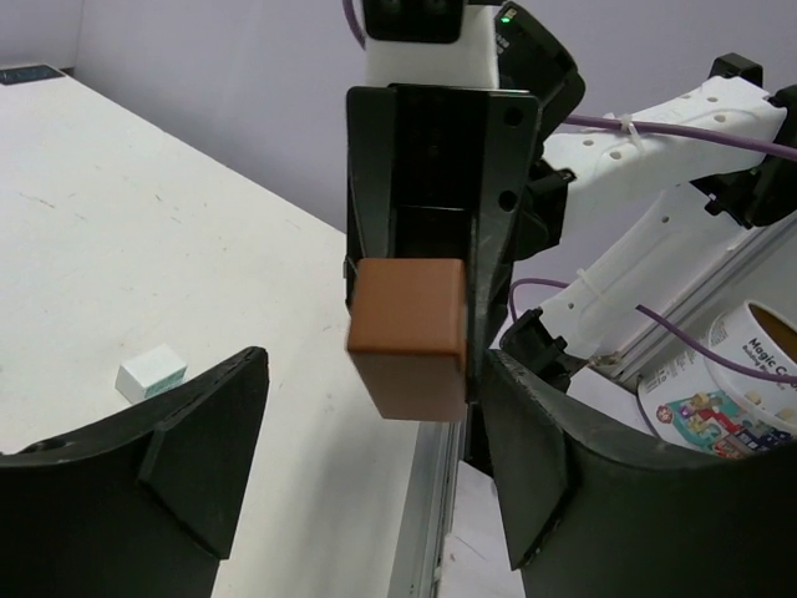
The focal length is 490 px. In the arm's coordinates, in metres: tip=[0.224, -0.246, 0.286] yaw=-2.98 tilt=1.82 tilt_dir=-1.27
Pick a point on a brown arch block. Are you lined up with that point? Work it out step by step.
Brown arch block: at (407, 333)
Where the gripper would land if lowered vertically: (371, 358)
Error right in the image ≈ 0.000 m
Error up in the image ≈ -0.014 m, after correcting for the viewing angle (in raw pixels, the point is above the landing spot)
Image right, in the arm's axes = (cos(yaw), sin(yaw)) = (cos(-2.98), sin(-2.98)) = (-0.987, -0.161)
Image up, in the arm's axes = (-sin(yaw), cos(yaw)) = (0.161, -0.987)
Move = error right * image right + error up * image up = 0.000 * (-0.987, -0.161) + (-0.014) * (0.161, -0.987) = (-0.002, 0.014) m
Goal = tip + move = (0.224, -0.246) + (-0.002, 0.014) = (0.222, -0.232) m
Length of the move = sqrt((-0.002)^2 + 0.014^2) = 0.014 m
Lined up (within 0.02 m)? 0.014 < 0.02, so yes
